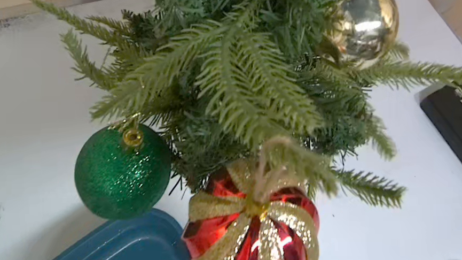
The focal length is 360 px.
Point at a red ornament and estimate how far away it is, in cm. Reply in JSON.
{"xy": [249, 237], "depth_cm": 16.5}
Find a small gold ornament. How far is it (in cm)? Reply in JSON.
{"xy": [363, 34], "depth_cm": 22.3}
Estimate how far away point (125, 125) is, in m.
0.211
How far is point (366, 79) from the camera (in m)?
0.254
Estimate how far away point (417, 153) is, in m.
0.562
